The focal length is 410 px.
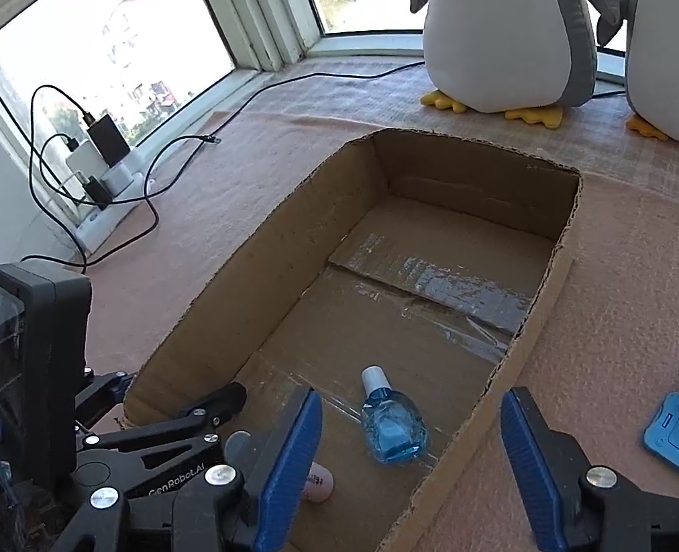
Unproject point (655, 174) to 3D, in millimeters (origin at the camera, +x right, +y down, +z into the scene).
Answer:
(250, -86, 256)

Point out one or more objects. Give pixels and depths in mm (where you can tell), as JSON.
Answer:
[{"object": "bay windows", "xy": [92, 44]}, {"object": "cardboard box", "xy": [549, 286], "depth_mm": 172}]

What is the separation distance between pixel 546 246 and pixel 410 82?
316mm

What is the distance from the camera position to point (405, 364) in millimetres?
232

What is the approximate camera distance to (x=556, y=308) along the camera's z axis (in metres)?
0.222

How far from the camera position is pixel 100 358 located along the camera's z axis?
34.8 cm

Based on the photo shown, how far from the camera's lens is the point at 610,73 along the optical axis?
34.0 cm

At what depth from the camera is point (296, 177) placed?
0.400 metres

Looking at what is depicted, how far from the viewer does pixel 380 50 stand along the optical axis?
53.6cm

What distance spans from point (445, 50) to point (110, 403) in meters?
0.403

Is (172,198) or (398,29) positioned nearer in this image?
(172,198)

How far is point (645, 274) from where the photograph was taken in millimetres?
210

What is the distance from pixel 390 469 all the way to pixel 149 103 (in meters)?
0.623

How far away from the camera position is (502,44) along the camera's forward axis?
1.001ft

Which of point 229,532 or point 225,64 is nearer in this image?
point 229,532

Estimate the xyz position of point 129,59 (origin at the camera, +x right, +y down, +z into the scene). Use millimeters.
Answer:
(-333, -324, 511)

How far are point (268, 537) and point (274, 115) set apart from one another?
1.727ft

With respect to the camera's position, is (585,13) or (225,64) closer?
(585,13)
